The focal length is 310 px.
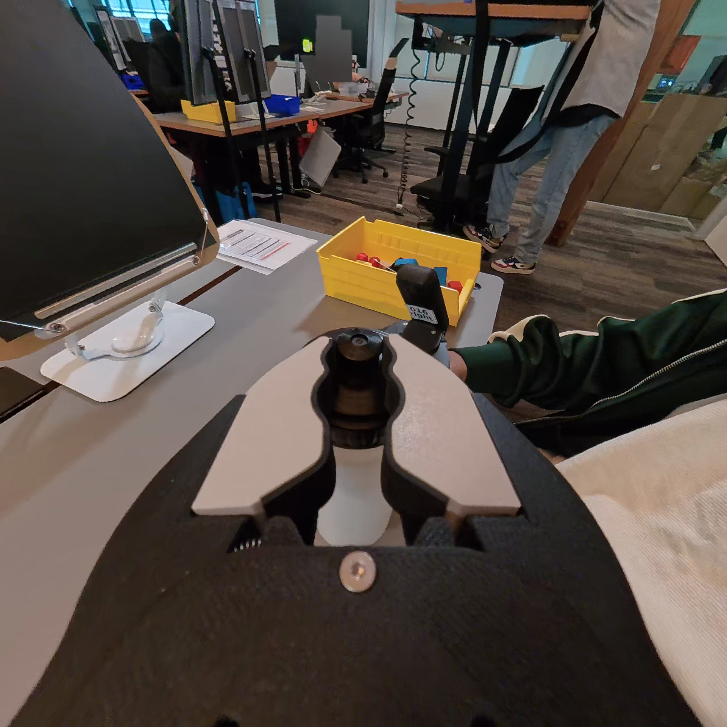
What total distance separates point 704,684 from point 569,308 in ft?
7.226

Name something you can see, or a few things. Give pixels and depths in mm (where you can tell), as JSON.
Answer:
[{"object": "black cap", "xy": [356, 377], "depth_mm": 132}, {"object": "white bottle", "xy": [354, 507], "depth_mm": 357}, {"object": "white stand", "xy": [125, 342], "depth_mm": 512}, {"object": "person", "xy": [551, 138]}, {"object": "yellow bin", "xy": [367, 291], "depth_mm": 601}]

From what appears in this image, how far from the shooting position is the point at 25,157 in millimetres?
323

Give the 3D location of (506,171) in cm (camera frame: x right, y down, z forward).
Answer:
(93.7, -125.6, 199.3)

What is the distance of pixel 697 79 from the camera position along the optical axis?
3.390 meters

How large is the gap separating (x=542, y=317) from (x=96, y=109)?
2.040 feet

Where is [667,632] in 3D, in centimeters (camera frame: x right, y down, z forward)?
(21.4, 18.9, 21.5)

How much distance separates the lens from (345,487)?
373mm

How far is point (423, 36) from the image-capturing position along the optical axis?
4.977 ft

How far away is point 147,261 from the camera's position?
415 mm

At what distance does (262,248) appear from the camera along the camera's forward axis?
800 mm

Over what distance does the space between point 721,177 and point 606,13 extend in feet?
10.031

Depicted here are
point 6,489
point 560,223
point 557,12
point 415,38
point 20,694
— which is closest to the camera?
point 20,694

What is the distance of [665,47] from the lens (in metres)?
1.765

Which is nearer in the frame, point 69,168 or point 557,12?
point 69,168

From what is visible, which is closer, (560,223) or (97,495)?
(97,495)

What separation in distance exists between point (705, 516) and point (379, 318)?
491 millimetres

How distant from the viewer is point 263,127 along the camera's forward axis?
1505mm
